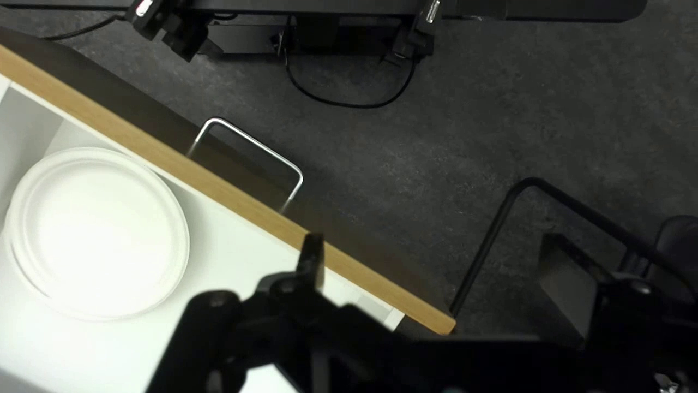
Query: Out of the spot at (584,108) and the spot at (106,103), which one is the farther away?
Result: the spot at (584,108)
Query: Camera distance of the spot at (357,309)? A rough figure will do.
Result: 98 millimeters
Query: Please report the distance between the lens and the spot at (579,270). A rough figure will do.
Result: 131 millimeters
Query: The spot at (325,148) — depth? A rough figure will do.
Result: 1156 millimeters
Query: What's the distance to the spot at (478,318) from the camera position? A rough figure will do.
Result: 1270 millimeters
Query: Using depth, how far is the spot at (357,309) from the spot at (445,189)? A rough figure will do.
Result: 1138 millimeters
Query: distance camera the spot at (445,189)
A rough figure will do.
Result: 1200 millimeters
